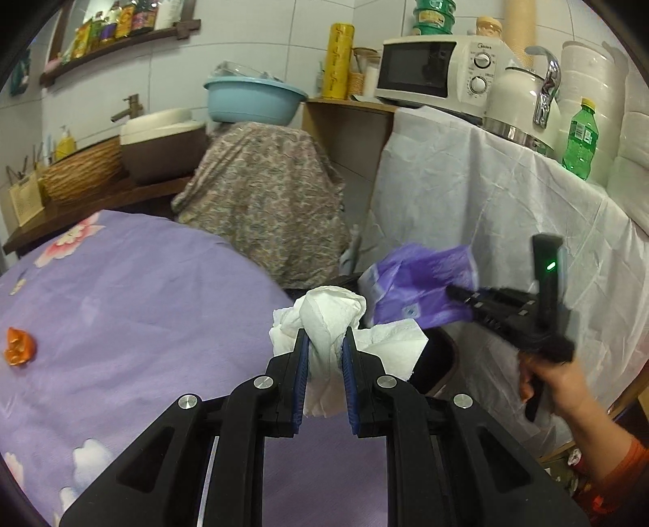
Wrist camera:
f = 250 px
Judge whether the spot at pixel 422,239 lies more than 700 millimeters away from the camera. (Y/N)
Answer:
N
Assess if the spot at pixel 279,130 is at a larger distance from the camera than the spot at pixel 187,322. (Y/N)
Answer:
Y
Depth of the spot at pixel 219,179 from the viewer, in millimetres? Digits only.
Answer:
583
